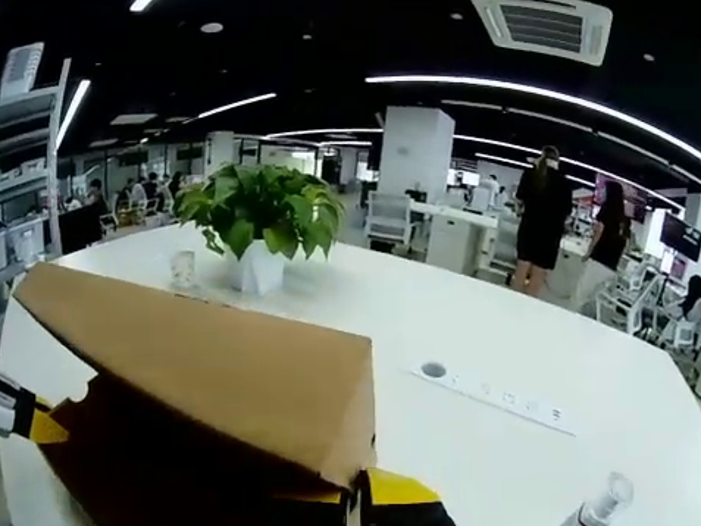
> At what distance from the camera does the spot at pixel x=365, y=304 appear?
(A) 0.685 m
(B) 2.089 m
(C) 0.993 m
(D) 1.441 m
A
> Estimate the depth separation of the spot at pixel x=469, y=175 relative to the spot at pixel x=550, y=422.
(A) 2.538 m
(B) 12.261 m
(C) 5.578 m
C
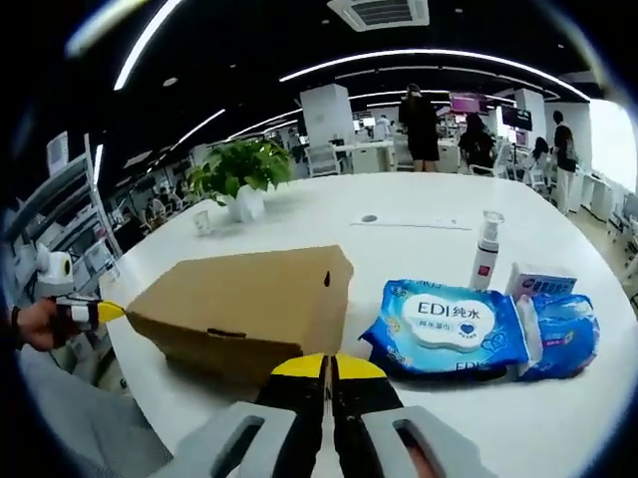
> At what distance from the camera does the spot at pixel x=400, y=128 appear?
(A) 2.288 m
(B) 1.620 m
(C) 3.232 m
A
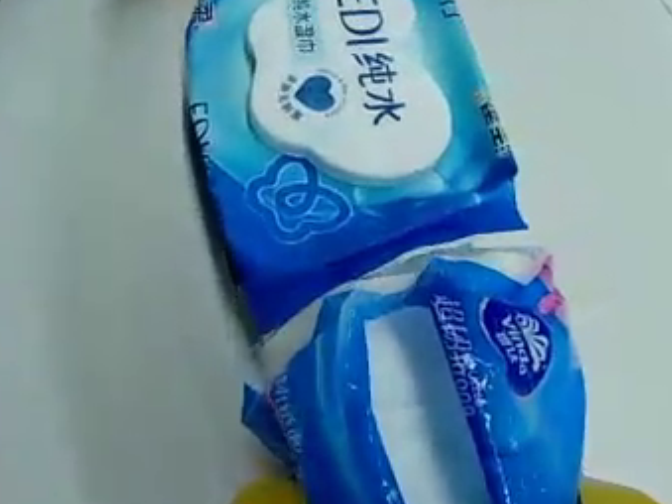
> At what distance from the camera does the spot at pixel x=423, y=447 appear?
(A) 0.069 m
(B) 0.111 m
A
